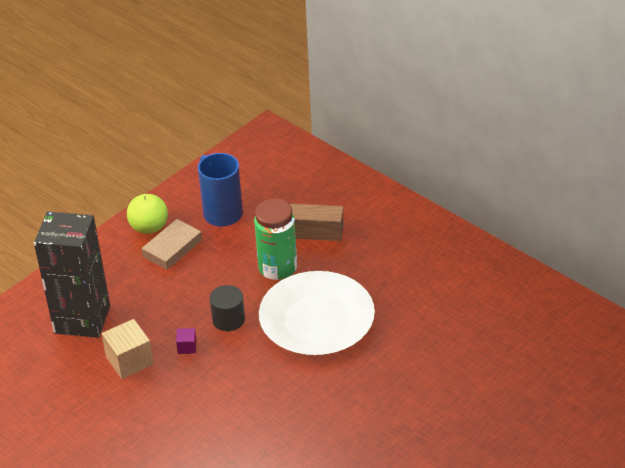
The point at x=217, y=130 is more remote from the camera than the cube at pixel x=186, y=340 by 5.9 feet.
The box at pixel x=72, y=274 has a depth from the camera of 7.5 feet.
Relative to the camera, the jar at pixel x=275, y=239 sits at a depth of 7.8 feet.
